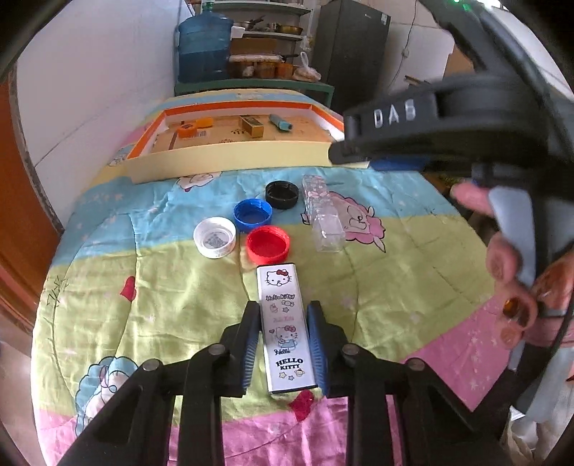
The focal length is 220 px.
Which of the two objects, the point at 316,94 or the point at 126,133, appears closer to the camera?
the point at 126,133

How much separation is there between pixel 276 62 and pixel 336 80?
1112 millimetres

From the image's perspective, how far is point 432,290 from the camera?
0.498 feet

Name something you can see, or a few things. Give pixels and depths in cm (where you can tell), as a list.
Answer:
- white Hello Kitty box (283, 323): 11.5 cm
- clear plastic case (323, 215)
- blue cap (253, 214): 17.9 cm
- black cap (282, 194): 19.6 cm
- white cap (214, 237): 16.0 cm
- red cap (268, 245): 16.1 cm

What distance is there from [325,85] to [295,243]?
1144 mm

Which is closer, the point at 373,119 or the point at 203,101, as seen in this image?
the point at 373,119

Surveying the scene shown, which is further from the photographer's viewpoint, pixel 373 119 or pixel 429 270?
pixel 429 270

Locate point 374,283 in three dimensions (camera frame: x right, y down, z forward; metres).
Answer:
(0.066, 0.024, 0.152)

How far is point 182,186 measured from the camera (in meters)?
0.20

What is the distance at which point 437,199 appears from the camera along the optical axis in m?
0.26

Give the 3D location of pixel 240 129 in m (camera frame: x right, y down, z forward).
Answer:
(-0.068, -0.187, 0.299)

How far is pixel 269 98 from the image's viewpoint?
52.8cm

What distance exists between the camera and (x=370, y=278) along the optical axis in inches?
6.07

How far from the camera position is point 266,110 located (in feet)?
1.22

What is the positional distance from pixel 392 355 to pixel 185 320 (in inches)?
5.13

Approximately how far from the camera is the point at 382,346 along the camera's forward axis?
12.1 centimetres

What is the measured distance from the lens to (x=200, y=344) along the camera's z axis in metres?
0.11

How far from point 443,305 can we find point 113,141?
514mm
